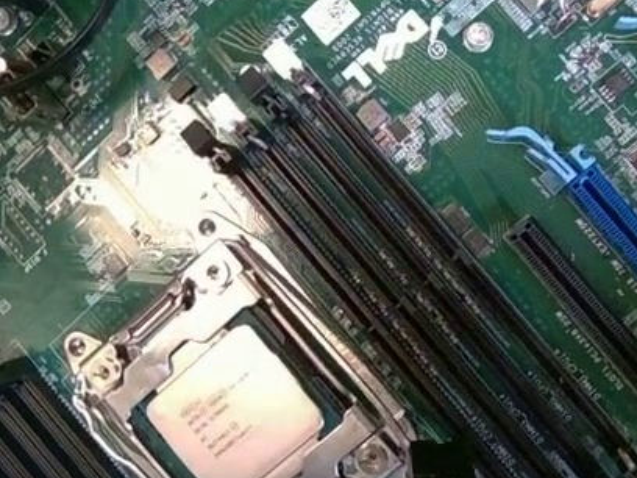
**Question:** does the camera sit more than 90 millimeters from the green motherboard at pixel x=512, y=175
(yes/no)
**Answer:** yes

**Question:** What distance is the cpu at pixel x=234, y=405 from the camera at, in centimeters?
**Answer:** 17.3 centimeters

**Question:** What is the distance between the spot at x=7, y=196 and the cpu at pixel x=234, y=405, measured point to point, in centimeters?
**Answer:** 9.5 centimeters

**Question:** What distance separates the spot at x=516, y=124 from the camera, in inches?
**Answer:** 6.4 inches

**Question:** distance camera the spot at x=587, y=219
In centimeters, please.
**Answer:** 15.9 centimeters

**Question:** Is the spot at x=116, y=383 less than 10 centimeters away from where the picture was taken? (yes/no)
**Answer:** no

